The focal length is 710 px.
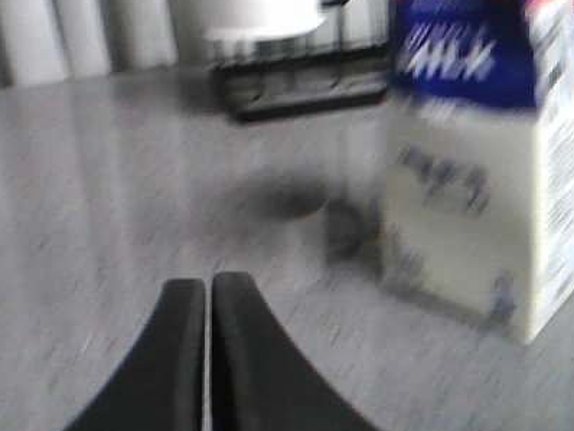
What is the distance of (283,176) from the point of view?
1.608 feet

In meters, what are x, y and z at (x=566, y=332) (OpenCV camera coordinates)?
(0.122, 0.050, 0.334)

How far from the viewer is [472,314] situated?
345 millimetres

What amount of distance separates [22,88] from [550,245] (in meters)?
0.556

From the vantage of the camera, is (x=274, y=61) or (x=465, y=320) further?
(x=274, y=61)

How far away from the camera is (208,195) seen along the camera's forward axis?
1.547 feet

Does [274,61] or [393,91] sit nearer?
[393,91]

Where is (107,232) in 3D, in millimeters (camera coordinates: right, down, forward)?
(-111, 11, 432)

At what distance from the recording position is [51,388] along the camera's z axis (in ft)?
1.024

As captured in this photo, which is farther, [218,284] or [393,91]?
[393,91]

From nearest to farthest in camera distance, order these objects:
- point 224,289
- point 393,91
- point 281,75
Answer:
point 224,289, point 393,91, point 281,75

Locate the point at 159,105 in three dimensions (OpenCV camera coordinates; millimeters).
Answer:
(-116, -100, 634)

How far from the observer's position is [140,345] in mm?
92

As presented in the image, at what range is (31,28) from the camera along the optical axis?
683mm

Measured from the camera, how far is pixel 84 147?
21.81 inches

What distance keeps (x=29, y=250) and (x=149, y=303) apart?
102 millimetres

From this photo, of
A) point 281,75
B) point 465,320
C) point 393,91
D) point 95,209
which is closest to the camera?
point 393,91

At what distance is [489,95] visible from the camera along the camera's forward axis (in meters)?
0.289

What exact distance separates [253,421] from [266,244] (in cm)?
33.8

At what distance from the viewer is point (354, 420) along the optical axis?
0.076 metres

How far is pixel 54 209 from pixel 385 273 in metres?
0.227
